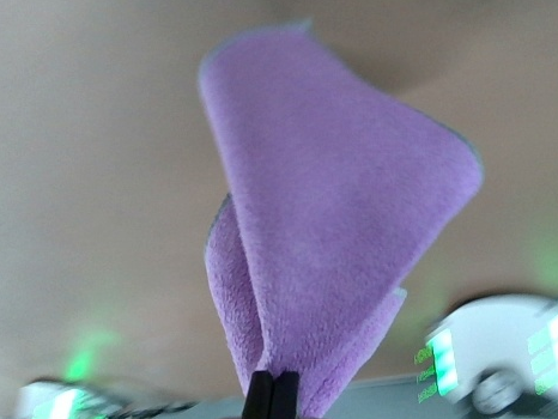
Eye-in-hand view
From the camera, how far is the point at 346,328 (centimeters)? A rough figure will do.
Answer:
17 cm
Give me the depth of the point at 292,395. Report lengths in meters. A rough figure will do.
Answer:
0.14 m
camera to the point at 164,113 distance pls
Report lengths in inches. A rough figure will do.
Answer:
17 in
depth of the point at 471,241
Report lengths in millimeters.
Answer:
494 mm
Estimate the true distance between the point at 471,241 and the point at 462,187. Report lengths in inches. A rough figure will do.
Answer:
12 in
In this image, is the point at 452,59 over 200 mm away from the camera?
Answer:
yes
